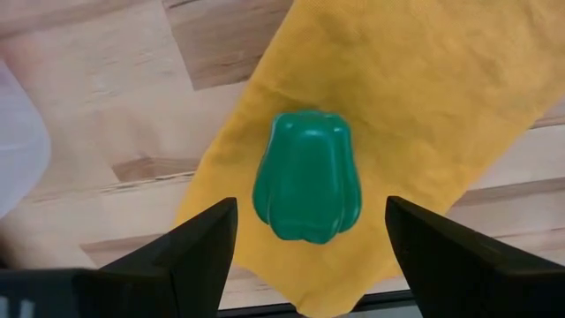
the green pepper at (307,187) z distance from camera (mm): 111
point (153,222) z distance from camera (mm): 187
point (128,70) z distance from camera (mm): 131
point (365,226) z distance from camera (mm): 163
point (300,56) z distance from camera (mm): 114
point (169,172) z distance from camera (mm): 163
